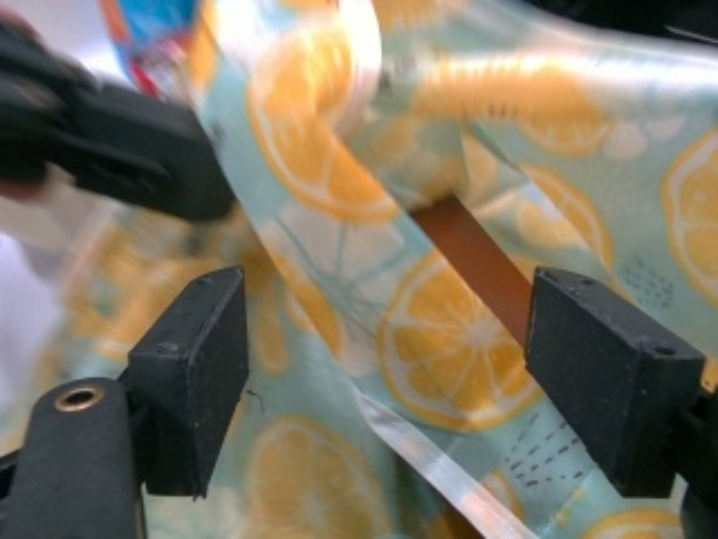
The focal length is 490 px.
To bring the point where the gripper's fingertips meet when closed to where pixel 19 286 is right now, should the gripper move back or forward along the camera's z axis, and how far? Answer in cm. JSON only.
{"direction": "forward", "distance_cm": 12.0}

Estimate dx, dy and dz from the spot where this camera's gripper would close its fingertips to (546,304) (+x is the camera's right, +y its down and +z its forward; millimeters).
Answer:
(30, 0, -20)

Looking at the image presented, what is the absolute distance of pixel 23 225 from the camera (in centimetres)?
21.2

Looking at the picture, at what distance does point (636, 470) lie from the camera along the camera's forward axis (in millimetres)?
72

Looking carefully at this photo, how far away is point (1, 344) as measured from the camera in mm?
209

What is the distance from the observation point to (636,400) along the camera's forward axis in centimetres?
6.9

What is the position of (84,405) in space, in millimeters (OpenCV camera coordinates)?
(-36, 18, 63)

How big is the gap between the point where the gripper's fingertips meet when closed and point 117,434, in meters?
0.066

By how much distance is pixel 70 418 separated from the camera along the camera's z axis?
6.0 cm

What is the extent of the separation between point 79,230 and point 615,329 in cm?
21.6

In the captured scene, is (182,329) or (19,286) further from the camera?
(19,286)

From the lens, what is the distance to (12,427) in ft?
0.583

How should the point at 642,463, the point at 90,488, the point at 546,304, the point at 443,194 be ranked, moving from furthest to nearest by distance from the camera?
1. the point at 443,194
2. the point at 546,304
3. the point at 642,463
4. the point at 90,488

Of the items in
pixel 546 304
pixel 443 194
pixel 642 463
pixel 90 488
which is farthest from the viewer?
pixel 443 194

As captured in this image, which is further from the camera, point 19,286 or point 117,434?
point 19,286

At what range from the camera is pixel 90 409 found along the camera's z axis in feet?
0.204

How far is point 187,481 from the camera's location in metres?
0.071

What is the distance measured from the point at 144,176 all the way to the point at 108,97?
0.019 metres

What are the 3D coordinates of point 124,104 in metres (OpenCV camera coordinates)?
(-0.054, -0.038, 0.110)

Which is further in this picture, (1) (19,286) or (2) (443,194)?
(1) (19,286)

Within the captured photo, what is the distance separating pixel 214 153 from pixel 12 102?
0.135 feet

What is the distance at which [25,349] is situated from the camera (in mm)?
207

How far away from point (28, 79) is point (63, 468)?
9.0 cm

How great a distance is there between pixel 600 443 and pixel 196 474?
6.2 centimetres

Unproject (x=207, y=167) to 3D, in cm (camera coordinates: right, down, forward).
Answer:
(-3.7, -2.5, 11.7)

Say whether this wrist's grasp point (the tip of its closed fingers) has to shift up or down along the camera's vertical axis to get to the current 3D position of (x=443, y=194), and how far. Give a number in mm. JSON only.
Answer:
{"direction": "up", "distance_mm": 34}

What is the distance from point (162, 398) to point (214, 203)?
6.4 cm
